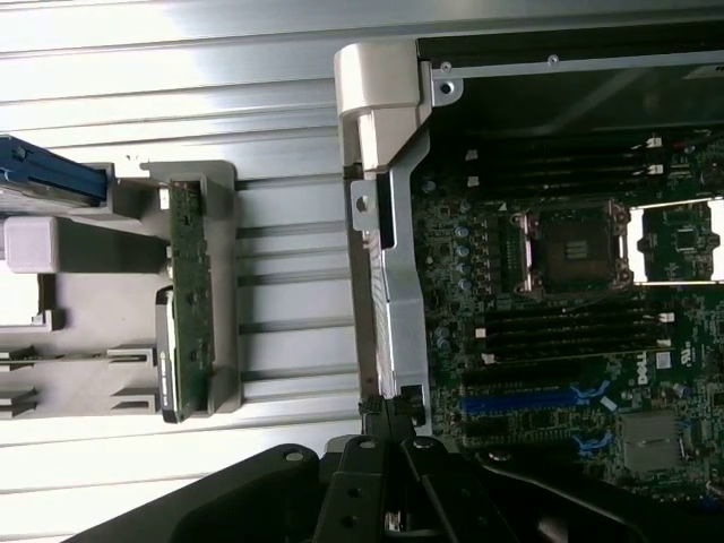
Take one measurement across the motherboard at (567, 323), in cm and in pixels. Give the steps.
Actual span ~ 25.9 cm
Opposite edges: (567, 137), (567, 460)
Span in the image = 460 - 137 = 323 px
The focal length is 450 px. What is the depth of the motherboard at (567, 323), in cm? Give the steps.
Distance = focal length * actual span / span in the image = 450 * 25.9 / 323 = 36.1 cm
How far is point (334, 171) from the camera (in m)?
0.368
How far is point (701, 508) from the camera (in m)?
0.363
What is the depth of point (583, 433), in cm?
36.0
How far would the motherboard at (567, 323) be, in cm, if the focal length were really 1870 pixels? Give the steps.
Distance = focal length * actual span / span in the image = 1870 * 25.9 / 323 = 149.9 cm
